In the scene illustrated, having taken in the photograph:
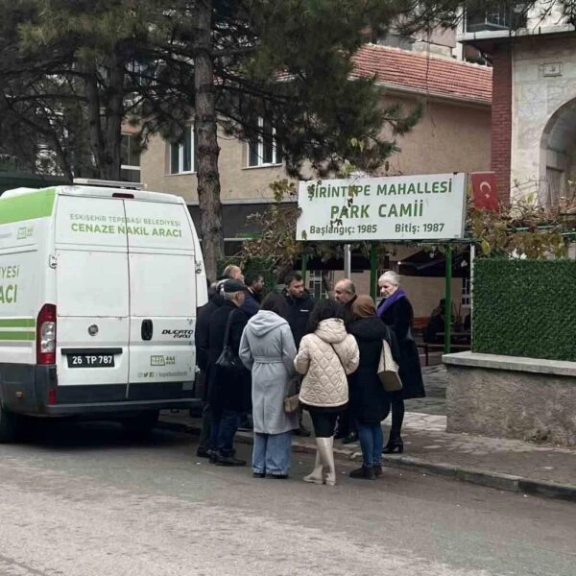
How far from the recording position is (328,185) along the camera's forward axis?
1273 centimetres

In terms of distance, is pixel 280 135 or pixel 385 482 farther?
pixel 280 135

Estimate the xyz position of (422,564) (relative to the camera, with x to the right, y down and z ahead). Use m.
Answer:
(0.80, 1.65, 6.05)

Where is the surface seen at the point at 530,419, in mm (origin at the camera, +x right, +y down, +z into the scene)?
(2515, 1359, 10555)

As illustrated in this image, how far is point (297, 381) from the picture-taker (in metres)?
9.16

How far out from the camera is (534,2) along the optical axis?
1127 cm

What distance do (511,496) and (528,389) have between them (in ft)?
6.91

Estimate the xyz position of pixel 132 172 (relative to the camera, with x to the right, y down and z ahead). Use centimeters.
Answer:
(-494, -366, 3222)

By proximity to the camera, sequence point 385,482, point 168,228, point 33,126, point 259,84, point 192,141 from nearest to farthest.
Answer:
1. point 385,482
2. point 168,228
3. point 259,84
4. point 33,126
5. point 192,141

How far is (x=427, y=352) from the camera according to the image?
1855 centimetres

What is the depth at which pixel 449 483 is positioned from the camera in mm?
9195

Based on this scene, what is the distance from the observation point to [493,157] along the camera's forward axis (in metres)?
17.8

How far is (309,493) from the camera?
8312mm

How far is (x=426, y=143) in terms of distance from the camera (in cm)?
2633

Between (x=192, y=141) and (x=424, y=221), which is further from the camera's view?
(x=192, y=141)

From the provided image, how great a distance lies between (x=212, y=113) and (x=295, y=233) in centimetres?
243

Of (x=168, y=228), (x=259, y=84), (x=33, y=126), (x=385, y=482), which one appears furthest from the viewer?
(x=33, y=126)

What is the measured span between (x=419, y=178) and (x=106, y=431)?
15.6 ft

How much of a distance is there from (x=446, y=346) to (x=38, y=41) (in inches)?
264

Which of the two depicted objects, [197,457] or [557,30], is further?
[557,30]

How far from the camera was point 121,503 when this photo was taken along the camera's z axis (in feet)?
25.2

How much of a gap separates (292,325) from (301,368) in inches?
80.2

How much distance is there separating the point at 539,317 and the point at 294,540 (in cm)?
506
